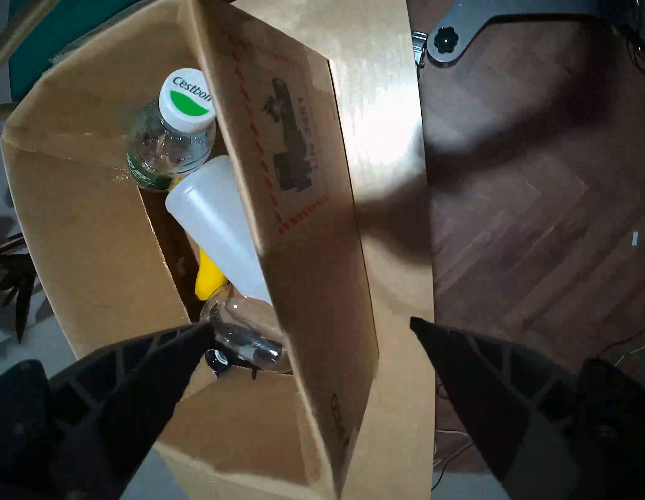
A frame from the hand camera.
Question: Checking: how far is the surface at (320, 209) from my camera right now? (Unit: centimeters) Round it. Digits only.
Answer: 21

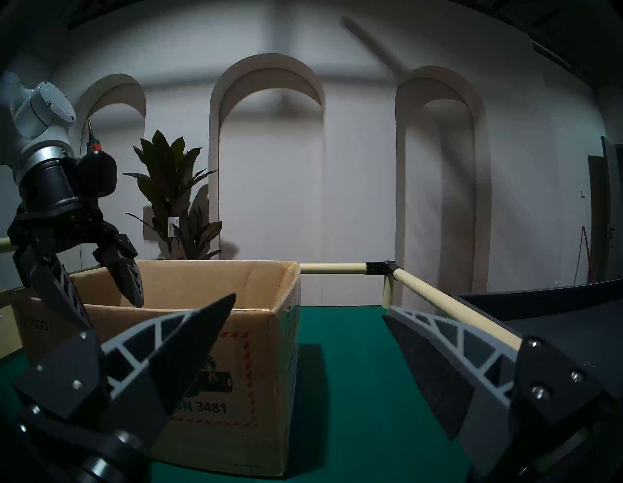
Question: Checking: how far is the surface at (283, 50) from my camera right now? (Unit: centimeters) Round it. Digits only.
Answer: 164

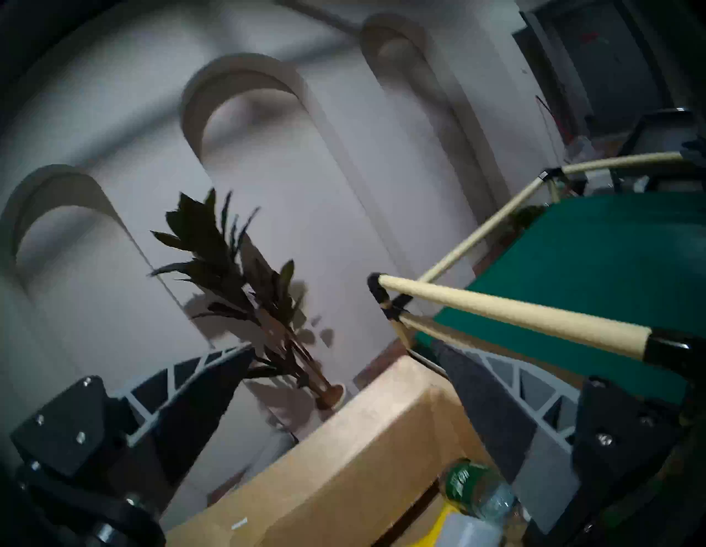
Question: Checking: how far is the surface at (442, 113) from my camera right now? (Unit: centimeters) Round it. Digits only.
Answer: 241

